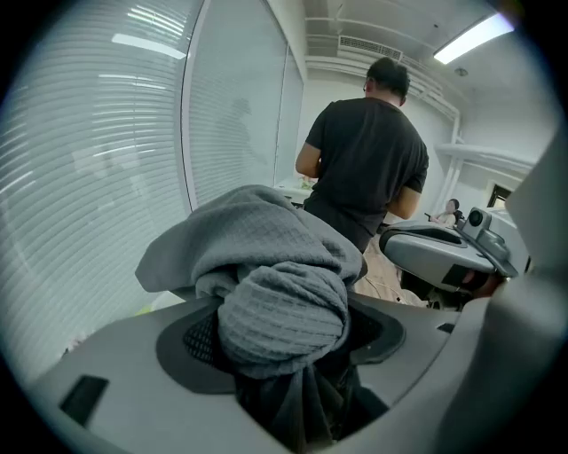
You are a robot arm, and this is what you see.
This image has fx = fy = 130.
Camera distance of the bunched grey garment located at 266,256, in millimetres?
66 millimetres

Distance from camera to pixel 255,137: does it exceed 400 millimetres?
yes

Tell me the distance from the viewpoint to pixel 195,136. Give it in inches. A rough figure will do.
16 inches

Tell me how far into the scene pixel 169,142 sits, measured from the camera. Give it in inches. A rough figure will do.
13 inches

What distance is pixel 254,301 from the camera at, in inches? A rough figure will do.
2 inches

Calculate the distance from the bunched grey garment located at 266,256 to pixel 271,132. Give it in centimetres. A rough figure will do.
135 centimetres

